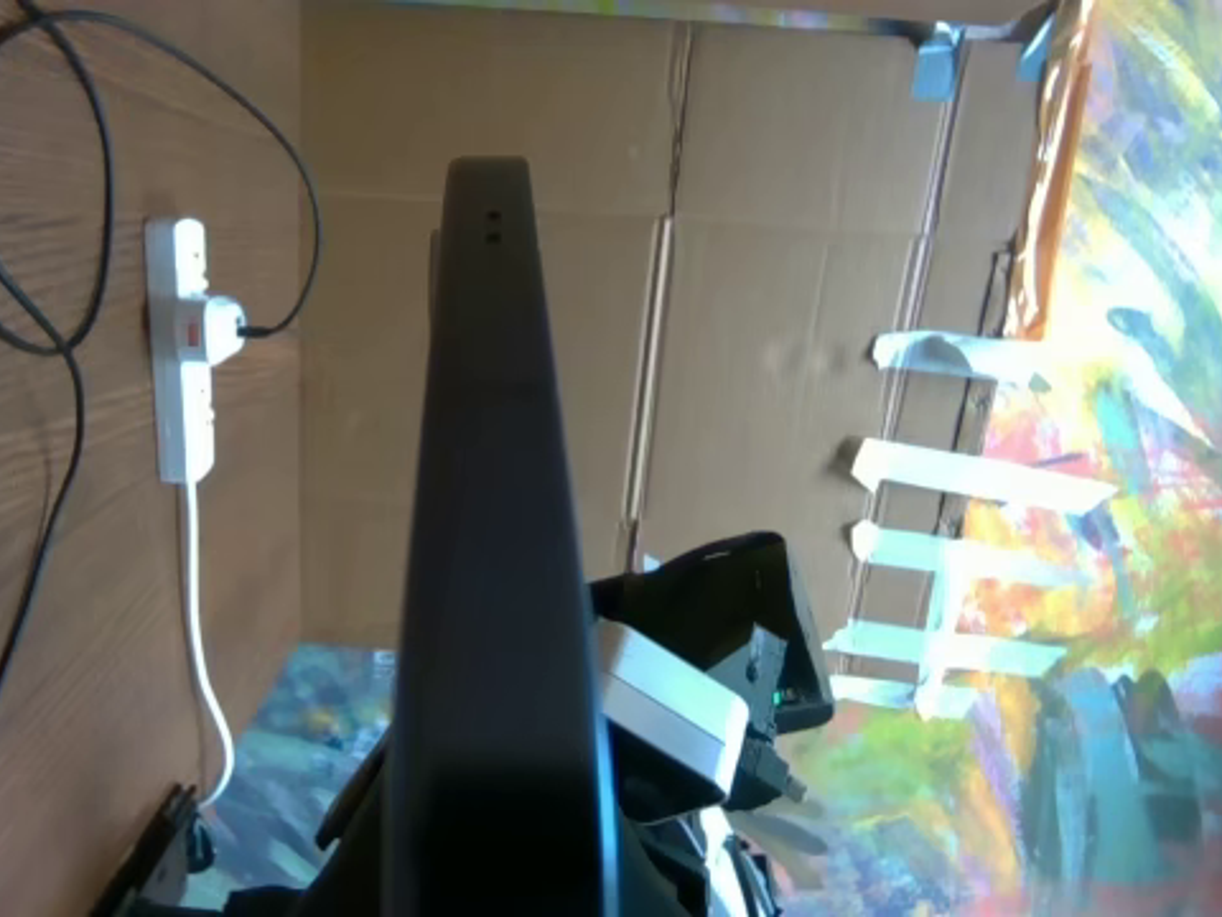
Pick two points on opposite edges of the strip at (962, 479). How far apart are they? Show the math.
Physical span ≈ 33.4 cm
Endpoints: (853, 461), (1099, 503)
Span in the image = √((1099 - 853)² + (503 - 461)²) = 250 px
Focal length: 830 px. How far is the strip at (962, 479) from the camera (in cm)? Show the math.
Distance from the camera = focal length · physical span / span in the image = 830 · 33.4 / 250 = 110.9 cm
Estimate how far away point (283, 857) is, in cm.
6.1
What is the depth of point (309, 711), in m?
1.193
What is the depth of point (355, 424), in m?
1.070
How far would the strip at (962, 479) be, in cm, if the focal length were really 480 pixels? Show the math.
Distance from the camera = focal length · physical span / span in the image = 480 · 33.4 / 250 = 64.1 cm
